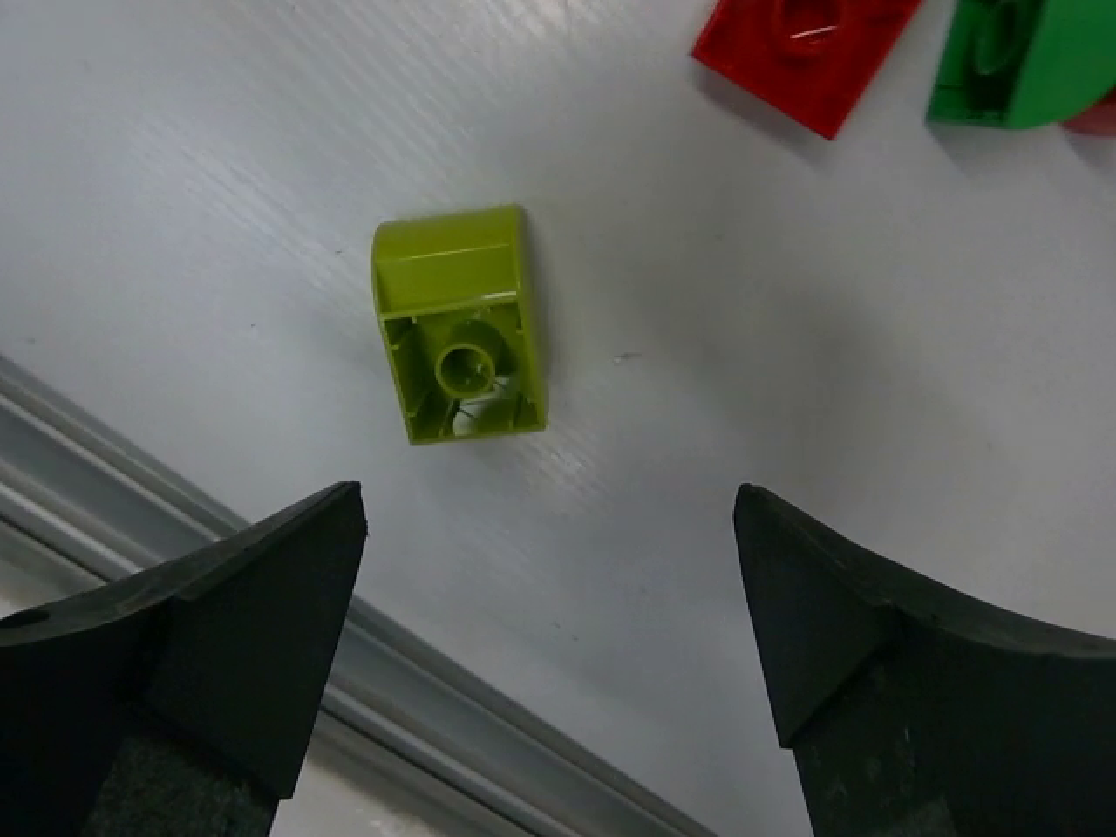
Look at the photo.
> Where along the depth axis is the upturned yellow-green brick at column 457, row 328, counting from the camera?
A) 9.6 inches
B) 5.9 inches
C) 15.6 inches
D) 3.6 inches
B
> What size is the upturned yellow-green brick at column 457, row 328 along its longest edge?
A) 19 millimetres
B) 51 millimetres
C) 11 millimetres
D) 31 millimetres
B
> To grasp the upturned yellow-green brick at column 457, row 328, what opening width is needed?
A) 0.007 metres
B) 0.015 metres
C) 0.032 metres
C
